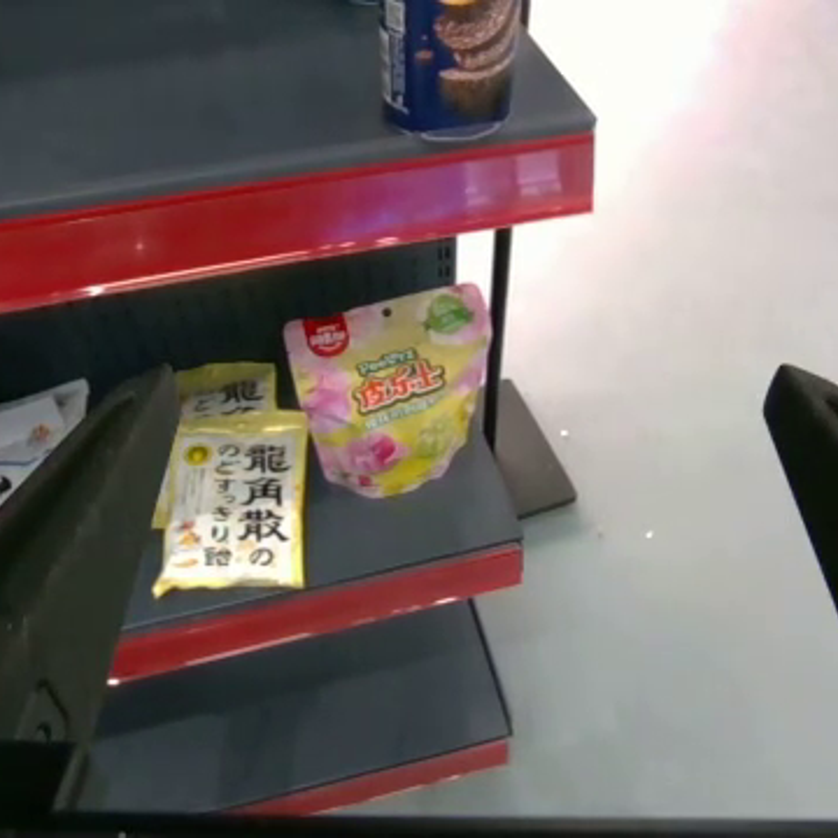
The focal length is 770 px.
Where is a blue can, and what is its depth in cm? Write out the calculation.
Pixel: (450, 38)
Endpoints: (382, 69), (513, 69)
Size in the image = 513 − 382 = 131 px
Real size ≈ 6.3 cm
Distance from the camera = focal length × real size ÷ size in the image = 770 × 6.3 ÷ 131 = 37.0 cm
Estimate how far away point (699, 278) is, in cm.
176.3
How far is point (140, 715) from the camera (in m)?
1.012
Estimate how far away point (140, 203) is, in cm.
35.6
